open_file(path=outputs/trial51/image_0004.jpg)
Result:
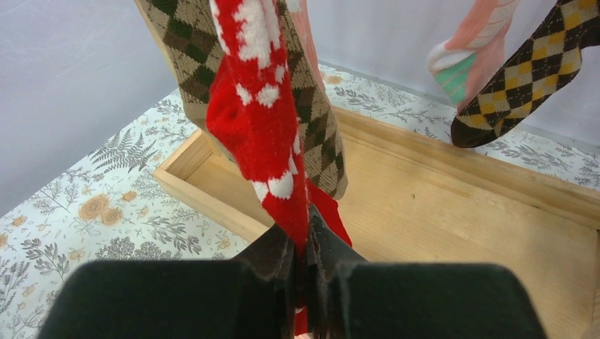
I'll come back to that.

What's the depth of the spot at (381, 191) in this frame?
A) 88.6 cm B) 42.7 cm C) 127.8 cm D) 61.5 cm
B
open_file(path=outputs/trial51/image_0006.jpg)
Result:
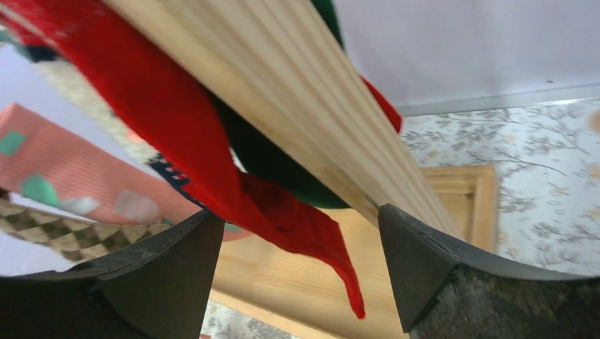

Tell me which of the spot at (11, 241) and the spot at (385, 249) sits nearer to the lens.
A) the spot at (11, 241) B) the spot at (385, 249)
B
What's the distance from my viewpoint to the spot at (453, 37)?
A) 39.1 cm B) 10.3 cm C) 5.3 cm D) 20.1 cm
A
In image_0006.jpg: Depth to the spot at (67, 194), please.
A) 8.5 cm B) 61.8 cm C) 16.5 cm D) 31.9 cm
D
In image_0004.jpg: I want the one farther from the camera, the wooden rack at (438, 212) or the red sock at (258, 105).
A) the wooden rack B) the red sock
A
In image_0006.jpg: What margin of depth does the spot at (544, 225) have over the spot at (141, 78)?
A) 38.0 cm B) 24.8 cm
B
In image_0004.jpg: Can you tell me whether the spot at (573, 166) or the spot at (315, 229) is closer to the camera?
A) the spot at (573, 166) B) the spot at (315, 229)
B
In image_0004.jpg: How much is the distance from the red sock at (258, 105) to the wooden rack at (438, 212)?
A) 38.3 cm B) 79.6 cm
A
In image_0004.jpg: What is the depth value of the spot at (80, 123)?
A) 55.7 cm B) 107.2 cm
A
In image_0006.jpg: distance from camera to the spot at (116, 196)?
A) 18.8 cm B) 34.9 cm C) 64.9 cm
B
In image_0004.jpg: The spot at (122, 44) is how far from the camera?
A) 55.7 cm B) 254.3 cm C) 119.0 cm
A
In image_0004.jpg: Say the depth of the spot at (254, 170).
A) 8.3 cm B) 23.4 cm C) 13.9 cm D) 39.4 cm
A
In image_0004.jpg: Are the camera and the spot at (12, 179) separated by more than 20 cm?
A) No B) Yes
B
